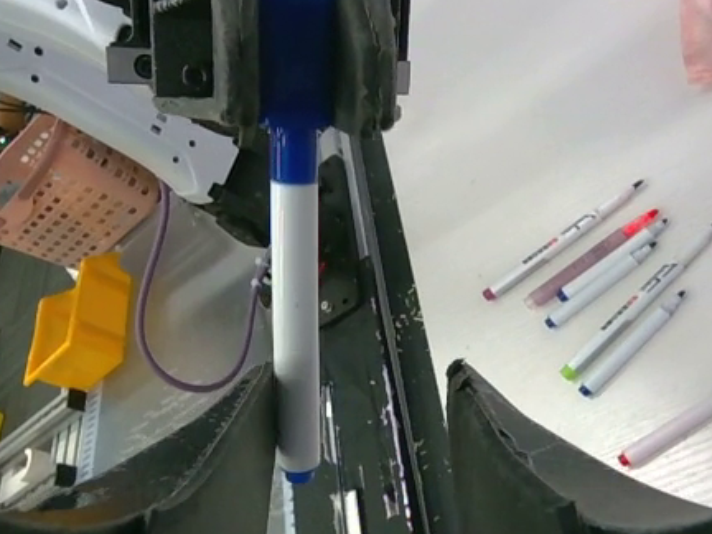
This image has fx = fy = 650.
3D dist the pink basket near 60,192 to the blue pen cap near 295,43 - 89.7 cm
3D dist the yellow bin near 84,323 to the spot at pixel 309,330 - 77.0 cm
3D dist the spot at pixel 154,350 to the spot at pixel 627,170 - 59.3 cm
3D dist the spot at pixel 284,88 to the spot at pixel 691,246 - 35.5 cm
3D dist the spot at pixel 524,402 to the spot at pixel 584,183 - 16.6 cm
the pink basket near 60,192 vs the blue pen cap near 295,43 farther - the pink basket
